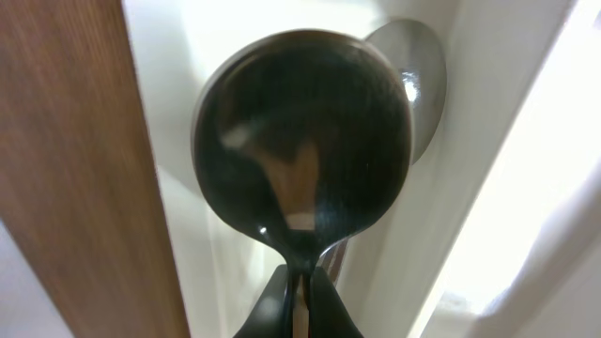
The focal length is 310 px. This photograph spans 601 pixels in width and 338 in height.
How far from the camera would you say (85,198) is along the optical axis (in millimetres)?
205

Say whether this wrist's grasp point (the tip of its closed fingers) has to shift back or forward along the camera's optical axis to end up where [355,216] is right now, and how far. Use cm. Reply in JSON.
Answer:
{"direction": "back", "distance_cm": 1.7}

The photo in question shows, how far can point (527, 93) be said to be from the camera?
0.084m

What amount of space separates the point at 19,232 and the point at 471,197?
31.4 centimetres

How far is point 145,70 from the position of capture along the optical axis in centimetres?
9.6

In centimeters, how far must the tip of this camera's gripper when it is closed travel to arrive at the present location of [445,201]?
7.0

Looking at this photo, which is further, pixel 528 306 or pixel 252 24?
pixel 528 306

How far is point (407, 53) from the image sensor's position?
12.4 centimetres

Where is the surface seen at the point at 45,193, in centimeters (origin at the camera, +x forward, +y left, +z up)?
(21.0, 17.6, -1.8)

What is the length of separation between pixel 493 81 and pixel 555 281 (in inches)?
5.88

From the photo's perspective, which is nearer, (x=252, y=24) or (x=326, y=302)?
(x=326, y=302)

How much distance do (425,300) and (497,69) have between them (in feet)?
0.326

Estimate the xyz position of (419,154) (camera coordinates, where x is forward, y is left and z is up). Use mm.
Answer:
(141, -56, 6)

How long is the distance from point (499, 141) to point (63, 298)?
36.3cm

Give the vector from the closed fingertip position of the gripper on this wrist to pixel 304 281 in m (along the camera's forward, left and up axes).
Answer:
(-0.010, -0.002, 0.003)

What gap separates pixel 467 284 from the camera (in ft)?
0.616

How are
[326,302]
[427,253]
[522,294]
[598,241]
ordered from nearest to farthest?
1. [326,302]
2. [427,253]
3. [598,241]
4. [522,294]

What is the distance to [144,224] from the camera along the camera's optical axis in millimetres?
208

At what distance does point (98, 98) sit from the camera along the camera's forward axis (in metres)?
0.161

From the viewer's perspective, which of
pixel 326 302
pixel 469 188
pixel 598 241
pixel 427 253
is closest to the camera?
pixel 326 302

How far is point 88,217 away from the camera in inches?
8.44

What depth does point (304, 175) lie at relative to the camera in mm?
72

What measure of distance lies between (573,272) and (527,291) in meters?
0.026

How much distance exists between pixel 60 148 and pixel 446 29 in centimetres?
21.8

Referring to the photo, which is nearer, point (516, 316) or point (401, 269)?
point (401, 269)

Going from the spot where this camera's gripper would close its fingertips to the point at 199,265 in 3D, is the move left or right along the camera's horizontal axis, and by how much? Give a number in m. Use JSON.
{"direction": "left", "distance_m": 0.046}

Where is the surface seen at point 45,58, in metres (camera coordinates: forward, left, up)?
(0.154, 0.129, 0.056)
